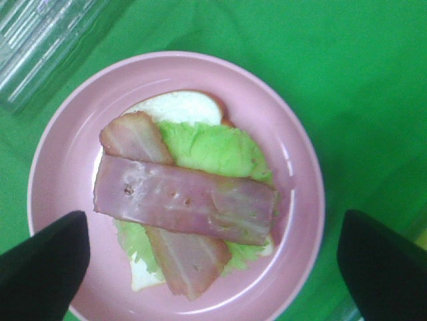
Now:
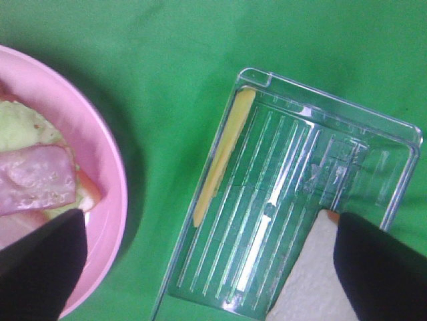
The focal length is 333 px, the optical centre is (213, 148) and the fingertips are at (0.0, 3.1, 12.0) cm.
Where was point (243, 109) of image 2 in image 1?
out of view
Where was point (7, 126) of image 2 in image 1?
[227, 152]
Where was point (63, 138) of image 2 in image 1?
[272, 179]
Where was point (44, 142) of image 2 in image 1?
[254, 177]
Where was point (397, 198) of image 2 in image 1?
out of view
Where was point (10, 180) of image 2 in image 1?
[212, 203]
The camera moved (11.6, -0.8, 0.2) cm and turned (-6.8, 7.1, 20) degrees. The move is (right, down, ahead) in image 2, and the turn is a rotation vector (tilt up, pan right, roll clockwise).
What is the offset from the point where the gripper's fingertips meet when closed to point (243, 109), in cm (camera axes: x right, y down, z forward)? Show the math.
In image 1: out of view, so can't triangulate
Estimated depth ≈ 19.5 cm
Right of the camera = (x - centre x) * depth / focal length = (243 - 213) * 19.5 / 333 = 1.8 cm
Down from the camera = (y - centre y) * depth / focal length = (109 - 148) * 19.5 / 333 = -2.3 cm
From the fingertips = (right, down, depth) - fingertips = (1.8, -2.3, 19.5) - (0.0, 3.1, 12.0) = (1.8, -5.4, 7.5) cm
Between the fingers? no
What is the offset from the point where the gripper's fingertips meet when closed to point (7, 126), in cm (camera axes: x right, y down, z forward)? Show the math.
In image 1: (227, 152)
Lens distortion: small
Corrected for the turn = (227, 152) rotated by (6.8, -7.1, -20) degrees = (180, 115)
Disparity in x = 180 - 7 = 173 px
Pixels from centre = 180 - 213 = -33 px
Depth = (focal length * move right - pixels from centre * move ahead) / disparity = (333 * 11.6 - (-33) * 0.2) / 173 = (3862.8 - (-6.6)) / 173 = 3869.4 / 173 = 22.4 cm
Right of the camera ≈ -13.7 cm
Down from the camera ≈ -1.5 cm
From the fingertips = (right, down, depth) - fingertips = (-13.7, -1.5, 22.4) - (0.0, 3.1, 12.0) = (-13.7, -4.6, 10.4) cm
Between the fingers? no
